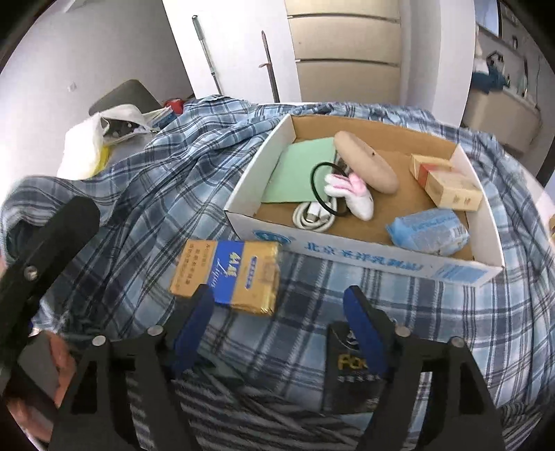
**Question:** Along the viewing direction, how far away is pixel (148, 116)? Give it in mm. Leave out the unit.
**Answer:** 412

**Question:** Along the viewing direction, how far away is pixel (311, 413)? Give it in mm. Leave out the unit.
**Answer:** 97

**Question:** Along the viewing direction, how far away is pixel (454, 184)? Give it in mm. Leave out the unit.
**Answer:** 145

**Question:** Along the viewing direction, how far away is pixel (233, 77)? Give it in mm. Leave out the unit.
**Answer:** 1299

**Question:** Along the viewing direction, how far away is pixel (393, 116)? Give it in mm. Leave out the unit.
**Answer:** 288

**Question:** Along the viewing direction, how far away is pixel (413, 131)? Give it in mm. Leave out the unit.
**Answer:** 207

